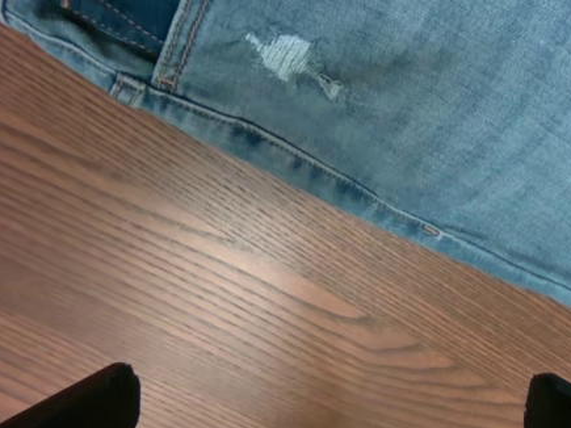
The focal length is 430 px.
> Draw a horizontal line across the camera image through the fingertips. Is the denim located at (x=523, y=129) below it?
No.
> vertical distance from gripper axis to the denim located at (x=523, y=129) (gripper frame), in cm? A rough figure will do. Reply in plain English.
3 cm up relative to the gripper axis.
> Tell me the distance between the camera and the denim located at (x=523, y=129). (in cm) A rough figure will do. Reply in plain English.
20 cm.
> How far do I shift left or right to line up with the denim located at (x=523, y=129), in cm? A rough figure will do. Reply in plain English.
9 cm to the right to line up with the denim located at (x=523, y=129).
